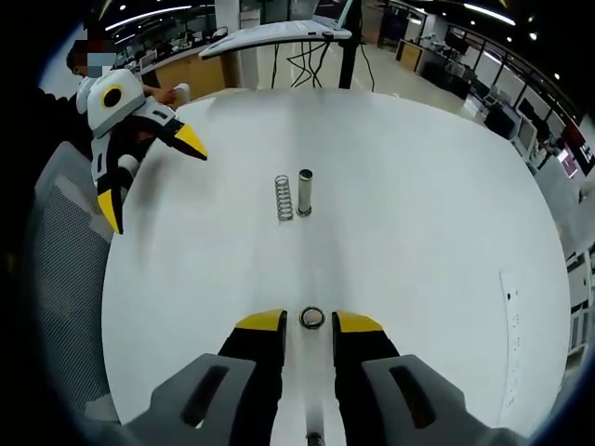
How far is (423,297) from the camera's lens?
0.169 metres

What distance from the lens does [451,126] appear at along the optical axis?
34.4 centimetres

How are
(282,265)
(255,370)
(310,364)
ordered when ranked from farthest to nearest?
(282,265)
(310,364)
(255,370)

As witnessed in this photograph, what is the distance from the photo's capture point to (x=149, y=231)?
190 millimetres

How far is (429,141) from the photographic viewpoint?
0.294 meters

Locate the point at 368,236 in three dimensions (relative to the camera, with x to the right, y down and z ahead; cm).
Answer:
(6.6, 1.0, 19.9)

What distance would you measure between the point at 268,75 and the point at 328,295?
2799 millimetres

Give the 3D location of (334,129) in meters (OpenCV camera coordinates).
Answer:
(0.045, -0.153, 0.282)

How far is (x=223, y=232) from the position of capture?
19.5cm

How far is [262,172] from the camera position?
0.234m

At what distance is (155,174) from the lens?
23.4 centimetres

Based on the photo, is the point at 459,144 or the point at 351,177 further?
the point at 459,144

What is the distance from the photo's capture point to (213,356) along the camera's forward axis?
0.060 meters

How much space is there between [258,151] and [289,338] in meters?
0.230

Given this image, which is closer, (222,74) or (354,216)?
(354,216)

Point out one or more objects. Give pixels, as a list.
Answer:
- grey mesh chair (66, 260)

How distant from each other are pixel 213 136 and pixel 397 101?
0.409 meters

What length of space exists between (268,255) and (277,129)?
0.656 feet
